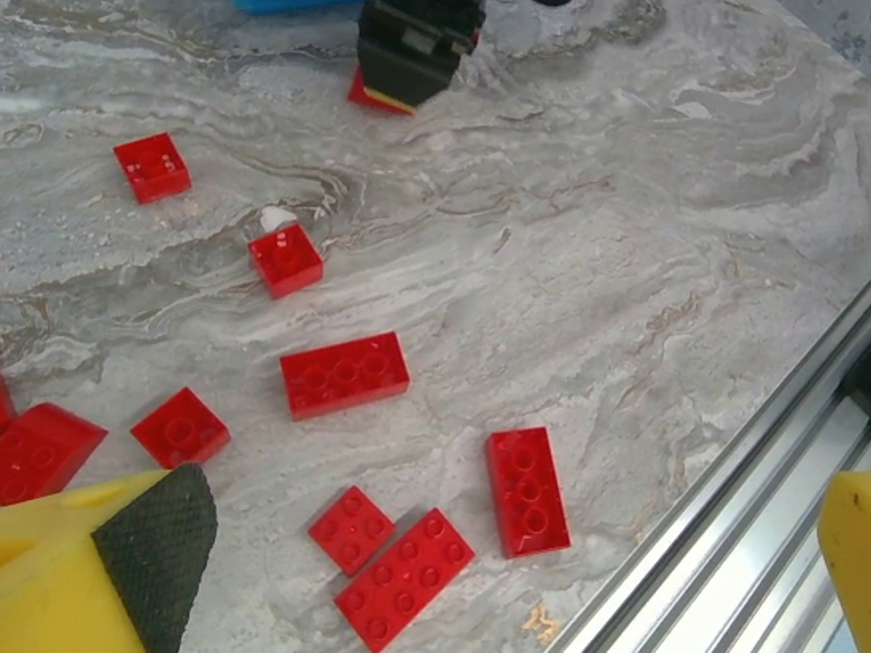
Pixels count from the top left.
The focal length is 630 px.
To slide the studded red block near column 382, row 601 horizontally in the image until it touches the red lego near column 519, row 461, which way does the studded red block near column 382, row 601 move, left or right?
Right.
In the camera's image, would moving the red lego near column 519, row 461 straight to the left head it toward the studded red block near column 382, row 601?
Yes.
